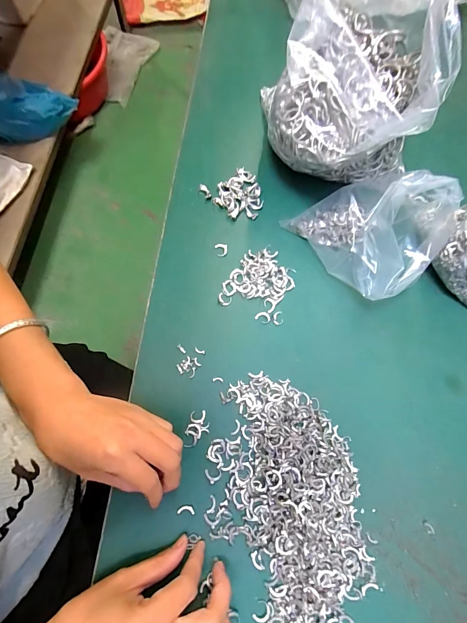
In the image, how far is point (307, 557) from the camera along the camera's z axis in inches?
10.02

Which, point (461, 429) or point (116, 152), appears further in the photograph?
point (116, 152)

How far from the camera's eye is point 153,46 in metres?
1.408

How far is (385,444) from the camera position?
0.298 meters

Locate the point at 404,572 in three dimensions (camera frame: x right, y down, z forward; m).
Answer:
(0.144, 0.221, 0.264)

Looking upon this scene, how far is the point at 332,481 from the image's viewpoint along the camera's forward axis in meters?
0.277

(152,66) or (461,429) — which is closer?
(461,429)

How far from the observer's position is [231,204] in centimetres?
36.5

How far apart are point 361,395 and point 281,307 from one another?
0.116 m

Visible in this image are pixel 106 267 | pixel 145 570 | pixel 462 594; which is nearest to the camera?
pixel 145 570

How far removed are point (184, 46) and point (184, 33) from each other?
53mm

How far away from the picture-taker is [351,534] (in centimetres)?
26.7

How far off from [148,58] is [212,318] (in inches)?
60.00

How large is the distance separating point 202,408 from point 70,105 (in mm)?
1130

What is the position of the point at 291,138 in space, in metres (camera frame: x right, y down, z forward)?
(0.052, -0.155, 0.307)

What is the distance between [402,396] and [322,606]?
7.50 inches

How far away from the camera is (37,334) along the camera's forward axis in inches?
11.05

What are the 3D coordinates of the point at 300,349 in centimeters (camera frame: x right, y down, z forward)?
(6.6, 3.9, 32.3)

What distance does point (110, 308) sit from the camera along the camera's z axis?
1116 mm

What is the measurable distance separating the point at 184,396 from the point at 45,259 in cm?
112.7

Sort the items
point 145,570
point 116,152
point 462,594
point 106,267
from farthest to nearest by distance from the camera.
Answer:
point 116,152 > point 106,267 > point 462,594 > point 145,570

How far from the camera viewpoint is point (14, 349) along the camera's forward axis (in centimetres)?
25.6

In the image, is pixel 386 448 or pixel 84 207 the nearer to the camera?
pixel 386 448
